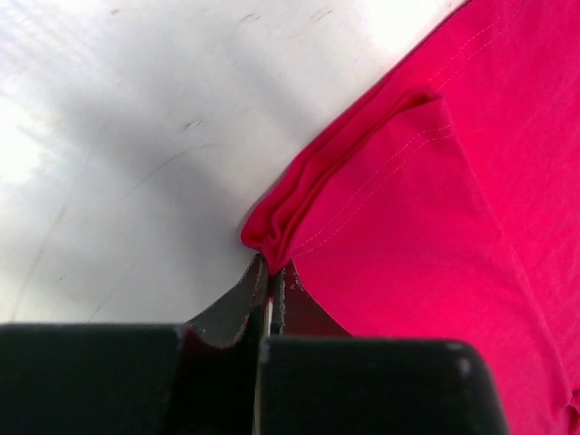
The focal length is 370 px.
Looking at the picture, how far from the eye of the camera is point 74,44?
0.105m

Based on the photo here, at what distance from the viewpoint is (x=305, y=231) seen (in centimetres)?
16.0

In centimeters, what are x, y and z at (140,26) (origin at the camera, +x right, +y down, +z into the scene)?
(-4.5, -5.7, 10.9)

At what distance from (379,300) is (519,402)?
195 mm

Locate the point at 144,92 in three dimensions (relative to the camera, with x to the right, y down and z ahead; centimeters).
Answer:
(-4.6, -4.0, 11.7)

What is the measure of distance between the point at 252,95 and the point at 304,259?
0.248 feet

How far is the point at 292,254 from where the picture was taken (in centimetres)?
16.1

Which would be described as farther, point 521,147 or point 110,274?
point 521,147

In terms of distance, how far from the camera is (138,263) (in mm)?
139

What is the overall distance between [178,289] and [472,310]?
0.583 ft

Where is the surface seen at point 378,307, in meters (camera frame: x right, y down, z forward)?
(0.047, 0.048, 0.196)

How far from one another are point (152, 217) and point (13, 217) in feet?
0.137

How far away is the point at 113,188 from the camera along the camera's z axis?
0.124 meters

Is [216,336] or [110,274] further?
[110,274]

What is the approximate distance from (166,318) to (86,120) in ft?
0.274

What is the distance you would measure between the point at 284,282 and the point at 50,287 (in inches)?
3.34

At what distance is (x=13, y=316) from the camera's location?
127 mm

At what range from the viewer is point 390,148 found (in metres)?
0.162

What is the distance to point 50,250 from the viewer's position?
0.124 m

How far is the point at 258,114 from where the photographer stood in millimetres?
135

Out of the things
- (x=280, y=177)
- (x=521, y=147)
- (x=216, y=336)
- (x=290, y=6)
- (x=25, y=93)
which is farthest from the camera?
(x=521, y=147)

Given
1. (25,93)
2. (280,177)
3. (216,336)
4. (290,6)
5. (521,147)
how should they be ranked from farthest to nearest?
(521,147)
(280,177)
(290,6)
(25,93)
(216,336)

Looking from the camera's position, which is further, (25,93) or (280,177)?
(280,177)
